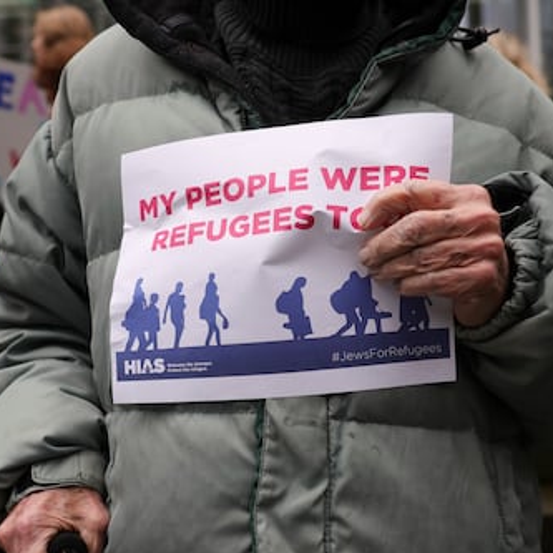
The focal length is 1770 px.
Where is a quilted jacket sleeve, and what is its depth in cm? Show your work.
Position in the image: (35, 346)
Edges: (32, 489), (42, 127)
Apparent span = √((42 − 32)² + (489 − 127)²) = 362 px
Physical span ≈ 34.7 cm
Distance from the camera = focal length × physical span ÷ apparent span = 1770 × 34.7 ÷ 362 = 169.7 cm
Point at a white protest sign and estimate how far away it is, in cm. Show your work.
Position in the image: (269, 266)
Edges: (110, 329), (449, 176)
Apparent span = √((449 − 110)² + (329 − 176)²) = 372 px
Physical span ≈ 33.2 cm
Distance from the camera = focal length × physical span ÷ apparent span = 1770 × 33.2 ÷ 372 = 158.0 cm
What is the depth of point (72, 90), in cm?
168.5
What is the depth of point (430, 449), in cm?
157.4
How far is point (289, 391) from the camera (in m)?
1.572
